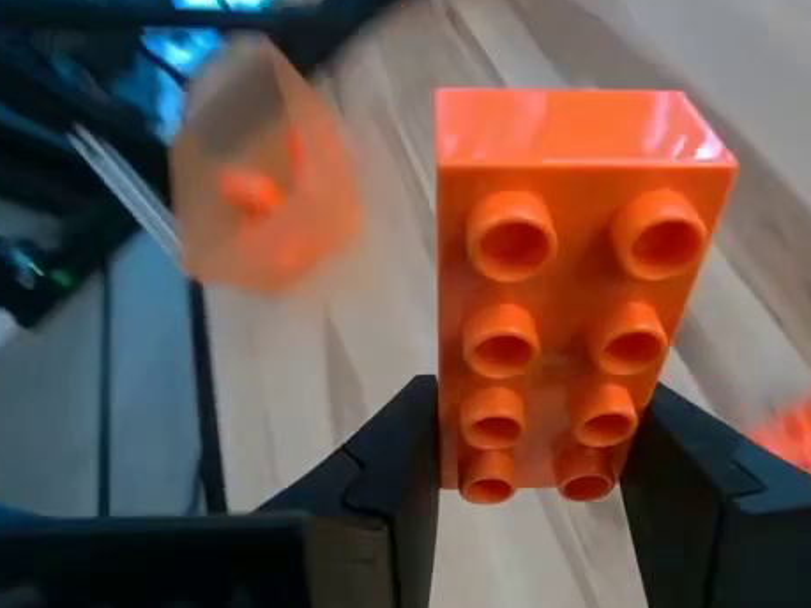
**What does the red block measure across? Report lengths in inches.**
1.2 in

**How far does the camera sit from the red block? Report lengths in inches.**
2.6 in

